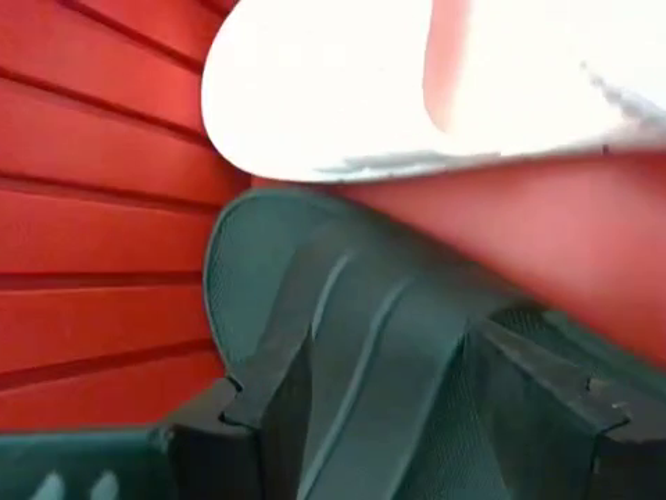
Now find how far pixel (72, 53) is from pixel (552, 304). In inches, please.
about 7.4 inches
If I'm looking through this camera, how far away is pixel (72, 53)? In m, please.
about 0.166 metres
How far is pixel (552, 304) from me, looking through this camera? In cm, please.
about 13.5 centimetres
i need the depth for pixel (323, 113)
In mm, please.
about 151 millimetres
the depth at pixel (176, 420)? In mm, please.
about 61 millimetres
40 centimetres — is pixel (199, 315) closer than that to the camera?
yes
